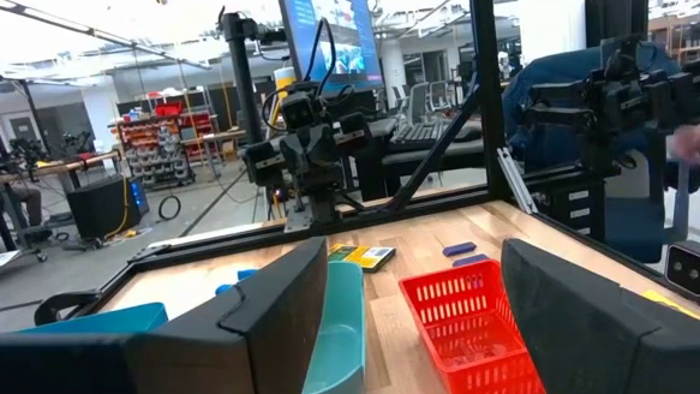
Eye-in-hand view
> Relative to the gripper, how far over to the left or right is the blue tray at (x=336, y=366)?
5.1 centimetres left
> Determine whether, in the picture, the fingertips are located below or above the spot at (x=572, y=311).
above
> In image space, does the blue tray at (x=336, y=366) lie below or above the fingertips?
below
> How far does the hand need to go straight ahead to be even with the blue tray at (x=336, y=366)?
~19.1 centimetres
